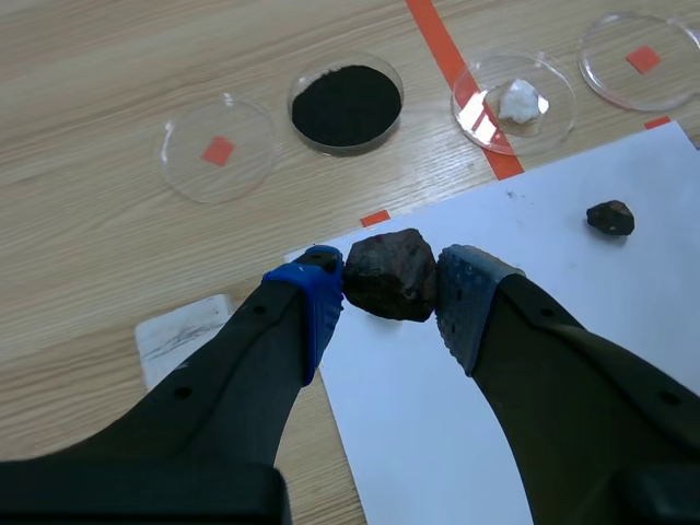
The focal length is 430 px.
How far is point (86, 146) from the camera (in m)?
0.336
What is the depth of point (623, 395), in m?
0.072
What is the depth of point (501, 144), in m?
0.309
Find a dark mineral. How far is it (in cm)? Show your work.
Pixel: (389, 272)
Edge pixels: (342, 275), (435, 275)
Size in the image = 435 - 342 = 93 px
Physical size ≈ 2.9 cm
Depth = focal length * physical size / size in the image = 430 * 2.9 / 93 = 13.4 cm
